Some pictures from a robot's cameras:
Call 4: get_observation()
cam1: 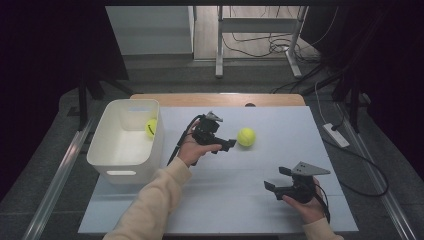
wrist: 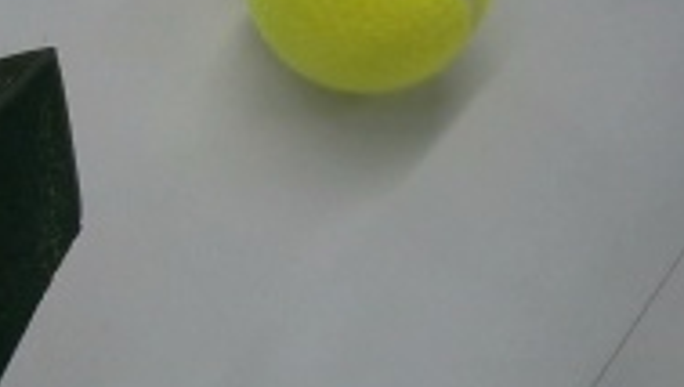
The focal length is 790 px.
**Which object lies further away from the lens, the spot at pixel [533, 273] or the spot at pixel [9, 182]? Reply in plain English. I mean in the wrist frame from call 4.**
Ranking the spot at pixel [533, 273] and the spot at pixel [9, 182] by depth, the farther comes out as the spot at pixel [533, 273].

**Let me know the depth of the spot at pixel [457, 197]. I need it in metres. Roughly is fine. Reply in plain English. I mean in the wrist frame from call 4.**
The spot at pixel [457, 197] appears at a camera distance of 0.22 metres.

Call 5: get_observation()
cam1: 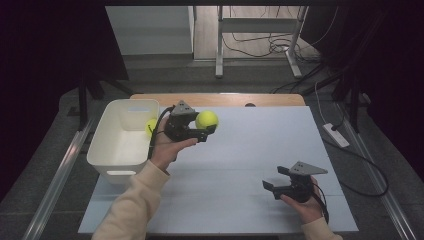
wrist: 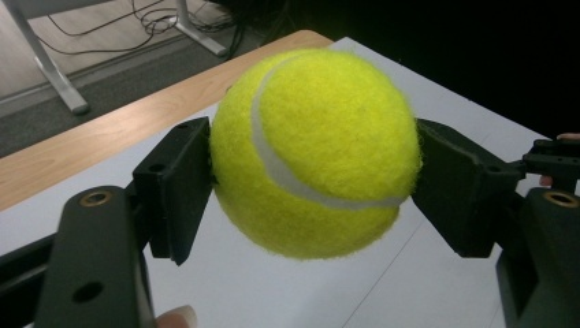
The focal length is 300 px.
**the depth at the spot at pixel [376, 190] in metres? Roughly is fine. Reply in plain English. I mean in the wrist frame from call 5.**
In camera coordinates, the spot at pixel [376, 190] has a depth of 0.09 metres.

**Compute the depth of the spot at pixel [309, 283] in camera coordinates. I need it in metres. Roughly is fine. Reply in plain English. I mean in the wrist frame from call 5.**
Relative to the camera, the spot at pixel [309, 283] sits at a depth of 0.27 metres.

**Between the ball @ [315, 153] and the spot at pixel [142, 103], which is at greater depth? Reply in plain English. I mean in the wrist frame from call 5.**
Comparing how far the ball @ [315, 153] and the spot at pixel [142, 103] are from the camera, the farther is the spot at pixel [142, 103].

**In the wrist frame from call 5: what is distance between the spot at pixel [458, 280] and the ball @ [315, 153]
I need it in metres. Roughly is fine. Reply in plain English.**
The spot at pixel [458, 280] and the ball @ [315, 153] sit about 0.28 metres from each other.

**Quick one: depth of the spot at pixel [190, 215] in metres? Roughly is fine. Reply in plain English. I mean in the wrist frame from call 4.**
Relative to the camera, the spot at pixel [190, 215] sits at a depth of 0.21 metres.

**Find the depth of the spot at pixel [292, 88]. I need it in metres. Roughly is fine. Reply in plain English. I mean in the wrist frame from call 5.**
The distance from the camera to the spot at pixel [292, 88] is 0.09 metres.

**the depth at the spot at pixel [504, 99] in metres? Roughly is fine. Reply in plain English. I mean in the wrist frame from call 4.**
The distance between the lens and the spot at pixel [504, 99] is 0.24 metres.

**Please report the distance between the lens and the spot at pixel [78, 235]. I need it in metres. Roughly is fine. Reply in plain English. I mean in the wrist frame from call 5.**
The estimated depth of the spot at pixel [78, 235] from the camera is 0.06 metres.

